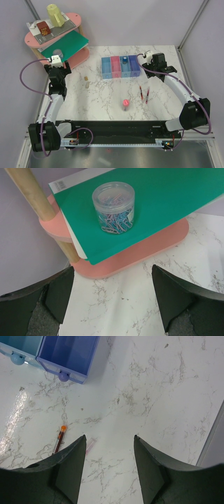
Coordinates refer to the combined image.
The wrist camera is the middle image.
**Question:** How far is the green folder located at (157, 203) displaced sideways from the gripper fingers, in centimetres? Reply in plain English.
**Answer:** Laterally, the green folder located at (157, 203) lies away from the gripper tips by 7.9 centimetres to the right.

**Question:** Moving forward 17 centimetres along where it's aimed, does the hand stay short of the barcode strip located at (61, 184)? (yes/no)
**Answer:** yes

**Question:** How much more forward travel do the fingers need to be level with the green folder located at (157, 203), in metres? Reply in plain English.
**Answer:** The approach-axis offset between the TCP and the green folder located at (157, 203) is 0.141 metres.

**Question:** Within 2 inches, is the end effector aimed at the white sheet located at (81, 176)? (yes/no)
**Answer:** no

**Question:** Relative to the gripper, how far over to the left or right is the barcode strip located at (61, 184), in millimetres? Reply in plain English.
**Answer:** The arm's lateral step to align the jaws with the barcode strip located at (61, 184) is 114 millimetres to the left.

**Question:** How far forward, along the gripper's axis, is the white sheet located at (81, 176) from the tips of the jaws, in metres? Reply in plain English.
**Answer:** Only counting the approach direction, the white sheet located at (81, 176) is forward of the fingertip plane by 0.252 metres.

